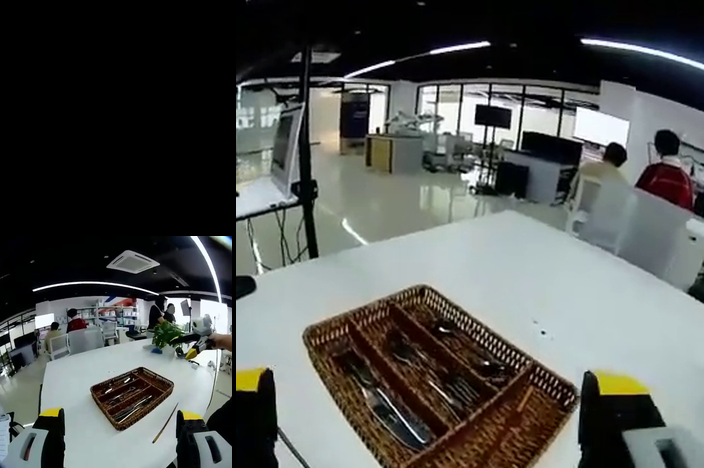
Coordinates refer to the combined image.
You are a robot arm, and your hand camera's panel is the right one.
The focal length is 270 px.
Q: how far away is the brown wicker cutlery basket at (506, 462) from the camera in this shot
A: 444 millimetres
B: 140 millimetres
C: 249 millimetres
A: C
Q: Is pixel (452, 318) set back farther from the camera than the tripod pole at (307, 134)?
A: No
B: Yes
A: A
Q: need distance pixel (464, 99) to pixel (452, 318)
A: 20900 millimetres
B: 11436 millimetres
C: 6258 millimetres
D: 38194 millimetres
A: C
Q: Which is at a greater distance from the camera, pixel (609, 153) or pixel (464, 99)?
A: pixel (464, 99)
B: pixel (609, 153)
A: A
